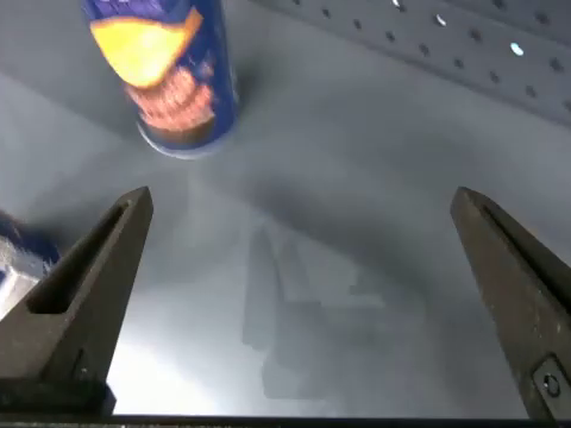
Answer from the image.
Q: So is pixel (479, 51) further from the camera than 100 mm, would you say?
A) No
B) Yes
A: B
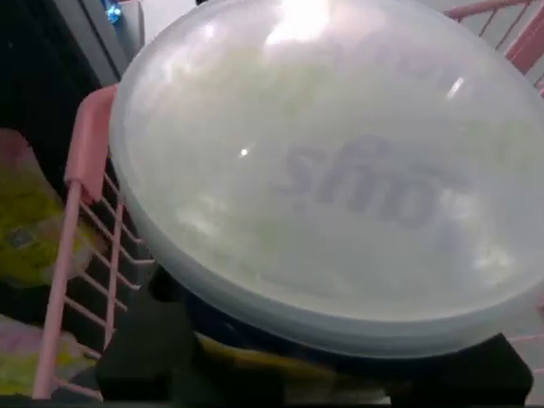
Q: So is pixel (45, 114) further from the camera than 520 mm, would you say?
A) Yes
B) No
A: B
